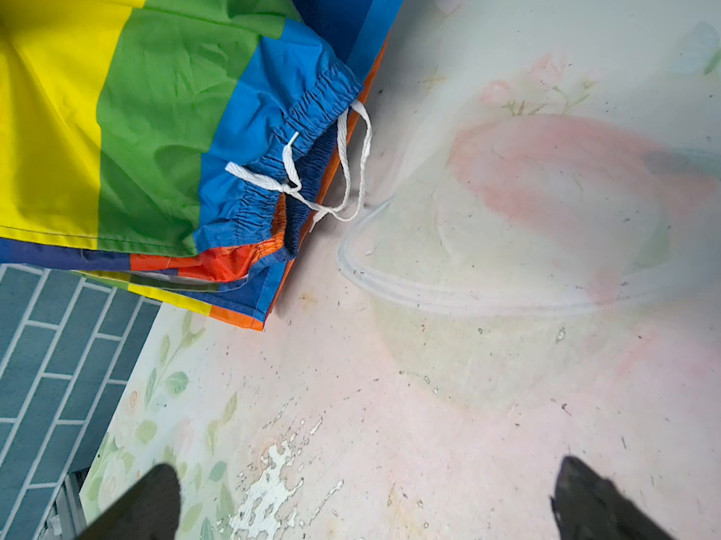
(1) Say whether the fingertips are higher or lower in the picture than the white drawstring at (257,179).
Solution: lower
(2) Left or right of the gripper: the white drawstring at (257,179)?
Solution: left
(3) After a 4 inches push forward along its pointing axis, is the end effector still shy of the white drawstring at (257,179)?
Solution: yes
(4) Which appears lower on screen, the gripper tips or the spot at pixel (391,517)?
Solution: the spot at pixel (391,517)
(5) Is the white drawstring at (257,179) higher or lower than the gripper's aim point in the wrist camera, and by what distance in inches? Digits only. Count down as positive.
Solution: -0.7
